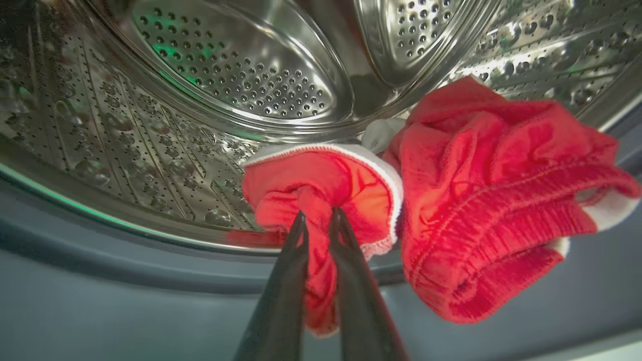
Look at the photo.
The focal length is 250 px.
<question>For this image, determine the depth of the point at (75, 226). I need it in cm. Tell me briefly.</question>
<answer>11.8 centimeters, roughly.</answer>
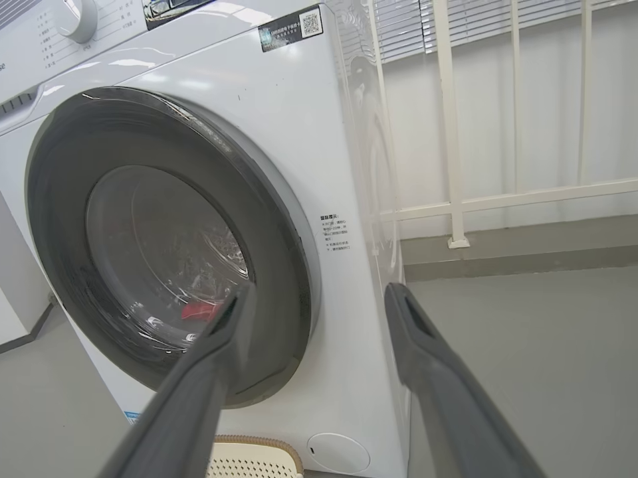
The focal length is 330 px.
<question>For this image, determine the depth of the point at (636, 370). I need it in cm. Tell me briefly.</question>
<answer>62.2 centimeters, roughly.</answer>
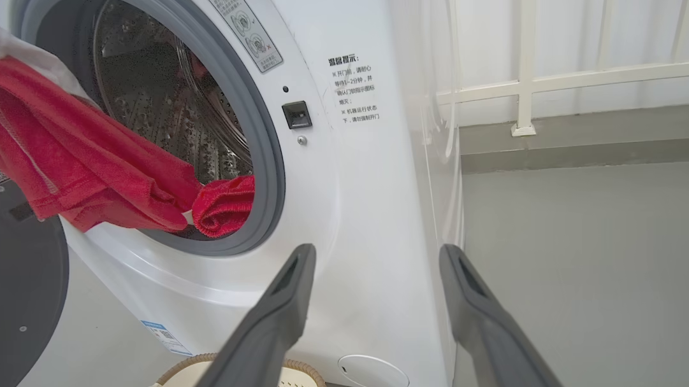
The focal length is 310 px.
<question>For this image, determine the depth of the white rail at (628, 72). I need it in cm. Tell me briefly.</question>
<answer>74.9 centimeters, roughly.</answer>
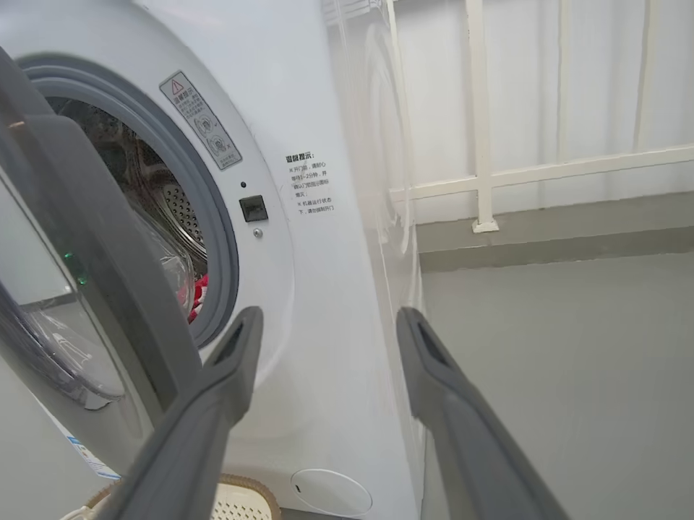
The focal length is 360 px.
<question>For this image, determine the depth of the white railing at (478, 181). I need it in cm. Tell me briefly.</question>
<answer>100.4 centimeters, roughly.</answer>
